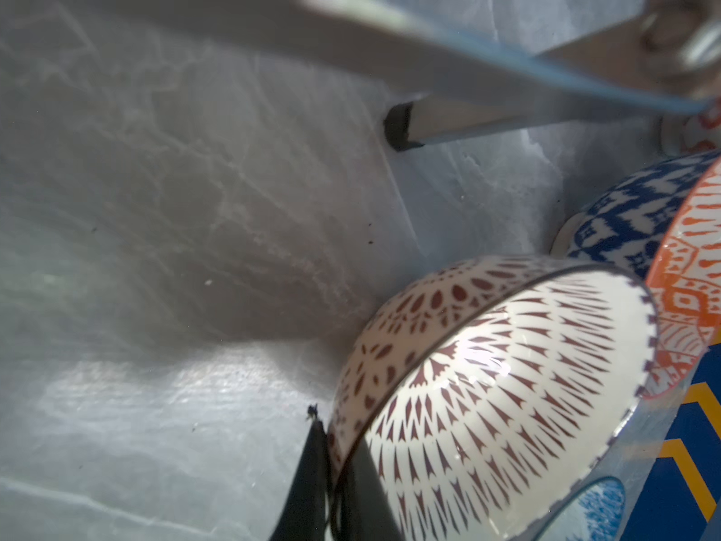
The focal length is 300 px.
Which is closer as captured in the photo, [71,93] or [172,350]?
[71,93]

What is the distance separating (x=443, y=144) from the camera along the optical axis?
0.132 meters

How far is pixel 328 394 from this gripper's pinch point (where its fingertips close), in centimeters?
4.3

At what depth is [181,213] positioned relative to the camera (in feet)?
0.294

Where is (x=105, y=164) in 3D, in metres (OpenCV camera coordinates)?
(-0.070, -0.027, 0.078)

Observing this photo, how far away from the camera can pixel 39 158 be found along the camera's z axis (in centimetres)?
7.1

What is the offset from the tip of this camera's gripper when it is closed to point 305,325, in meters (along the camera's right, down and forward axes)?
(-0.014, -0.029, 0.027)

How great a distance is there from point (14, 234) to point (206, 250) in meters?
0.046

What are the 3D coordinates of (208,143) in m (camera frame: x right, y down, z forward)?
(-0.047, -0.036, 0.089)

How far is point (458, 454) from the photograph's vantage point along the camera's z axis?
0.138 m

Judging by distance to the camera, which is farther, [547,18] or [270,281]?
[547,18]

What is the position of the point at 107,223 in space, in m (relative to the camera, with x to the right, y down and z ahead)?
(-0.073, -0.012, 0.081)

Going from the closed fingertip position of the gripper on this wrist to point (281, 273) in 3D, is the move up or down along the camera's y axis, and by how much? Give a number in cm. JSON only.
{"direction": "up", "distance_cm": 4.8}

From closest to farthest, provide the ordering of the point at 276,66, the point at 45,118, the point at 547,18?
the point at 45,118
the point at 276,66
the point at 547,18

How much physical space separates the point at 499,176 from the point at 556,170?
45mm

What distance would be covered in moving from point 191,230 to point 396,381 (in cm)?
7.5

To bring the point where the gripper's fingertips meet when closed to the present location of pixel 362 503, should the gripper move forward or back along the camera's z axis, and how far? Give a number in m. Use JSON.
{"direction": "back", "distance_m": 0.029}

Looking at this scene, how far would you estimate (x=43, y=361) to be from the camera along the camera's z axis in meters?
0.082

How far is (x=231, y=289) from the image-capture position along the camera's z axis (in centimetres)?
10.3

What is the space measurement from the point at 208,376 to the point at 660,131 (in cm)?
30.2

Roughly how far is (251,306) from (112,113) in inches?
2.63

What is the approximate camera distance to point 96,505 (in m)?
0.099

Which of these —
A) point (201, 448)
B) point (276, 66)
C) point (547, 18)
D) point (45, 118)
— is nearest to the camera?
point (45, 118)

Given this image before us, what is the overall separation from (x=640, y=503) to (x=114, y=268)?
26.53 inches

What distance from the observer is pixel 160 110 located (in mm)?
81

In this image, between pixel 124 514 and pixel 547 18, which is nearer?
pixel 124 514

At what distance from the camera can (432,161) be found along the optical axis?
0.132 metres
